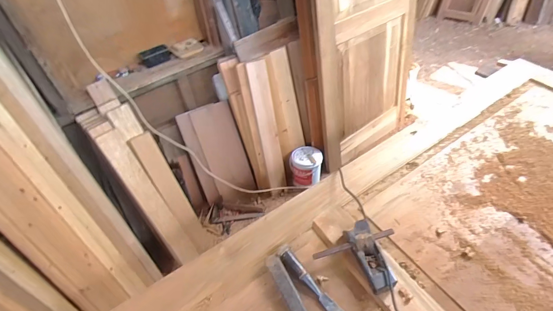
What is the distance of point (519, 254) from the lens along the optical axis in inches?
31.59

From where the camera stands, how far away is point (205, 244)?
156.8 centimetres

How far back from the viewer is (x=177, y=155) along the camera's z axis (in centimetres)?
174.1

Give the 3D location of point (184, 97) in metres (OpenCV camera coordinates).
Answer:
(-0.528, -0.337, 1.725)

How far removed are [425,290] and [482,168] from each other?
1.586 feet

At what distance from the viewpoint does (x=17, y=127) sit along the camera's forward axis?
1041 mm

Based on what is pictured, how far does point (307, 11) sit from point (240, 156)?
34.14 inches

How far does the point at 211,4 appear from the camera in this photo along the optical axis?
5.004ft

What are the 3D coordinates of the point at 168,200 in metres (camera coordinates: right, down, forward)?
(-0.505, 0.211, 1.403)

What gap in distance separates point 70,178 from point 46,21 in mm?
756

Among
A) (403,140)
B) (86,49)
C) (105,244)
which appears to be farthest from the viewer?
(86,49)

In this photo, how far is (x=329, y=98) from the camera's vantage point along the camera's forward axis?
1.623 metres

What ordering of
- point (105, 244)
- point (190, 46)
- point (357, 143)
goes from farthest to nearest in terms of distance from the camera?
point (357, 143) → point (190, 46) → point (105, 244)

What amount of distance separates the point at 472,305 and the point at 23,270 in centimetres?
152.6

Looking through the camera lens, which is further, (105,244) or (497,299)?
(105,244)

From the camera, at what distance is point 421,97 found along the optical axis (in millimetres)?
2410

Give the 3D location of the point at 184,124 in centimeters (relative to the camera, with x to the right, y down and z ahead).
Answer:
(-51.6, -17.7, 168.4)

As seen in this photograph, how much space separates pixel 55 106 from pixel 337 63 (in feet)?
4.628

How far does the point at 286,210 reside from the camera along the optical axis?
3.084 ft

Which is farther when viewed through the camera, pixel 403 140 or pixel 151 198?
pixel 151 198

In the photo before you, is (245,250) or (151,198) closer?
(245,250)

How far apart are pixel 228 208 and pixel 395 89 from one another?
1.327 metres

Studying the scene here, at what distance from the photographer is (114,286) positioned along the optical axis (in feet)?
4.204
